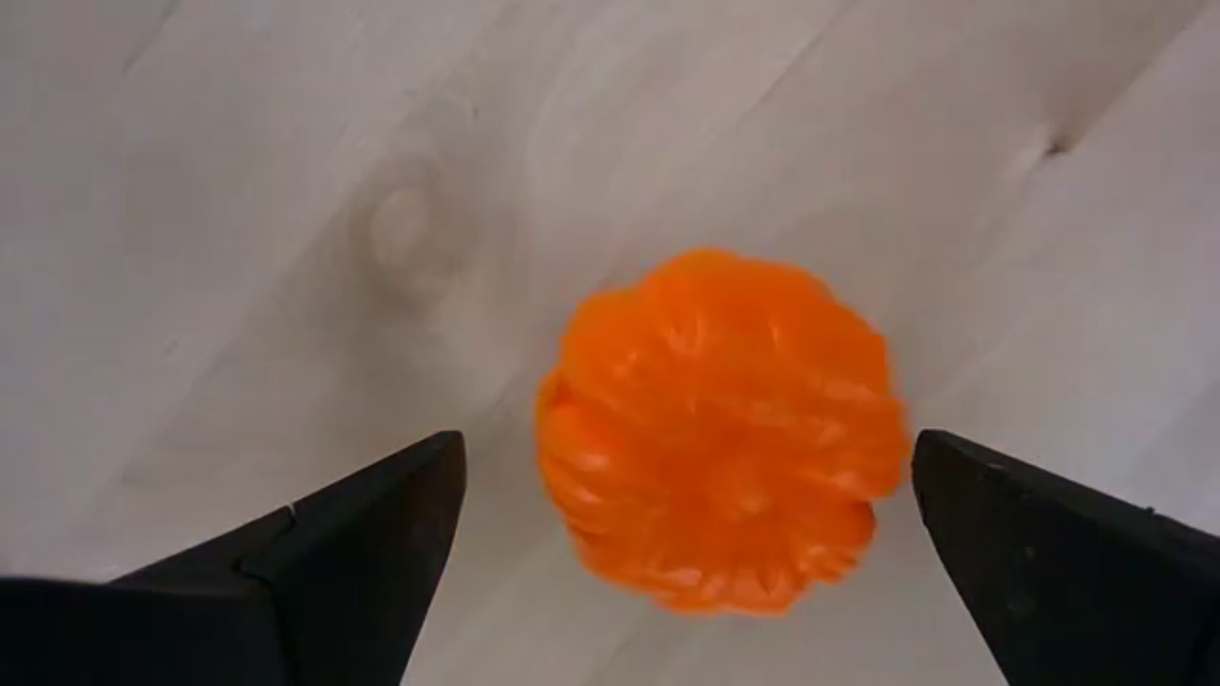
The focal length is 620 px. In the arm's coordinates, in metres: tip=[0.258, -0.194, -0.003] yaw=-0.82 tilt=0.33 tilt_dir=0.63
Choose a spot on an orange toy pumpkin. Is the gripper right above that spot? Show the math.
Orange toy pumpkin: at (721, 437)
Going straight down, the gripper lands at: (672, 456)
Offset right in the picture ≈ 0.003 m
Offset up in the picture ≈ 0.009 m
Picture right, in the arm's axes = (cos(yaw), sin(yaw)) = (cos(-0.82), sin(-0.82)) = (0.682, -0.731)
Picture up, in the arm's axes = (-sin(yaw), cos(yaw)) = (0.731, 0.682)
Move = offset right × picture right + offset up × picture up = 0.003 × (0.682, -0.731) + 0.009 × (0.731, 0.682) = (0.009, 0.004) m
Target = tip + move = (0.258, -0.194) + (0.009, 0.004) = (0.267, -0.190) m
Length of the move = √(0.009² + 0.004²) = 0.010 m
Lined up (within 0.02 m)? 0.010 < 0.02, so yes
